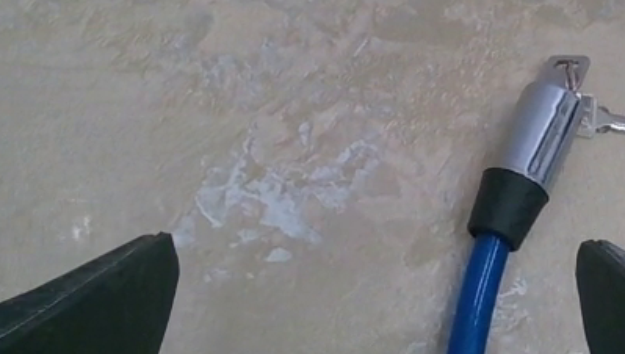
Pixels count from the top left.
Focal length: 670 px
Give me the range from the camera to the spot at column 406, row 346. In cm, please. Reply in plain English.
From the viewpoint of this photo, the spot at column 406, row 346 is 22.5 centimeters away.
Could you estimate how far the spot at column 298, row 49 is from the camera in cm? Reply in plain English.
The spot at column 298, row 49 appears at a camera distance of 26.1 centimeters.
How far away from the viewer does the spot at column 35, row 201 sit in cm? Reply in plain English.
The picture puts the spot at column 35, row 201 at a depth of 23.9 centimeters.
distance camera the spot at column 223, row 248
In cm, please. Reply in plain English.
From the viewpoint of this photo, the spot at column 223, row 248 is 23.5 centimeters away.
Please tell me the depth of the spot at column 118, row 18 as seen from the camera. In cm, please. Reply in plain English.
The spot at column 118, row 18 is at a depth of 26.3 centimeters.
